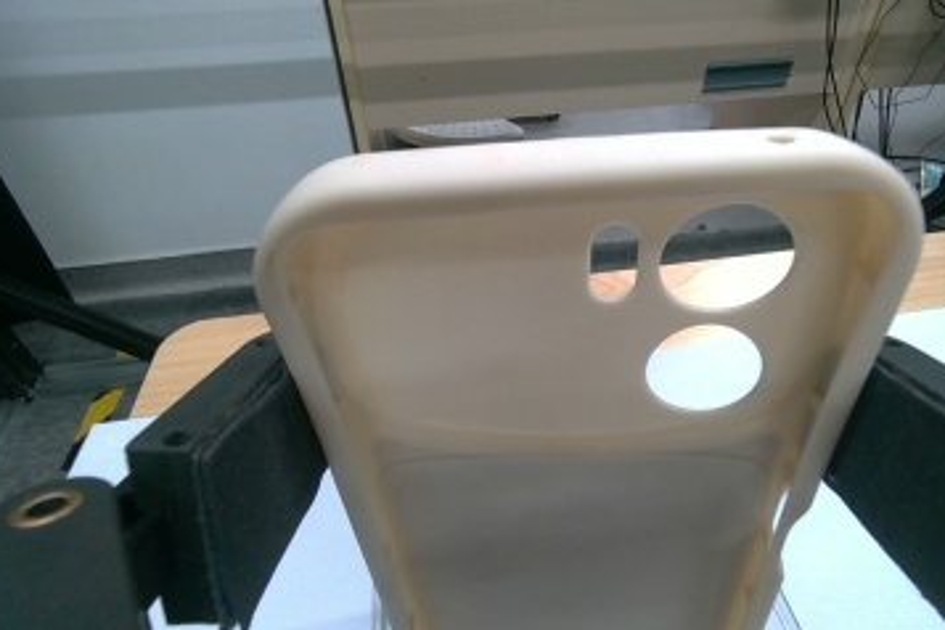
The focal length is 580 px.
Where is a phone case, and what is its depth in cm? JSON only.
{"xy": [583, 385], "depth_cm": 8.2}
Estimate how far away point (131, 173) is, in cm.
119.8
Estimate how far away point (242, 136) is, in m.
1.19
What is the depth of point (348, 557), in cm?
23.5
